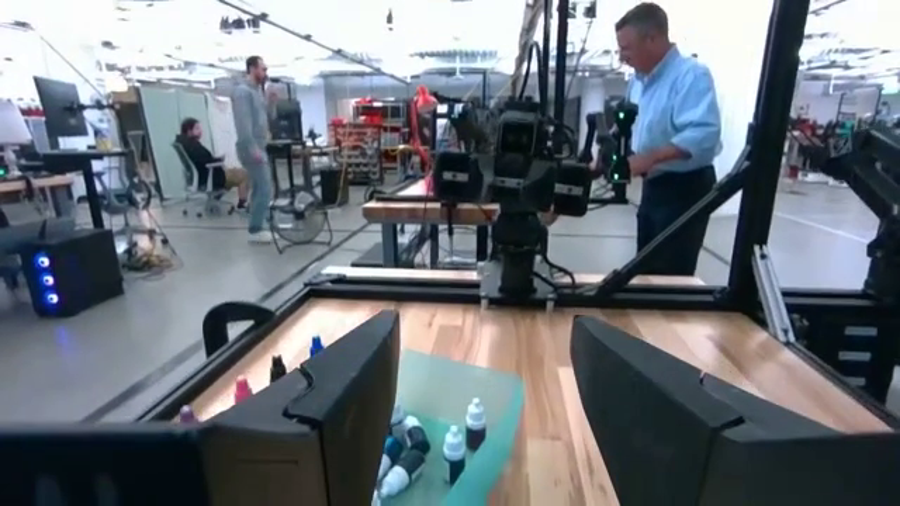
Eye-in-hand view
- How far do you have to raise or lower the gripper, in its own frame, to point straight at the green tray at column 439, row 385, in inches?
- down by 9 in
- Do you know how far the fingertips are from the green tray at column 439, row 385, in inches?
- about 14 in
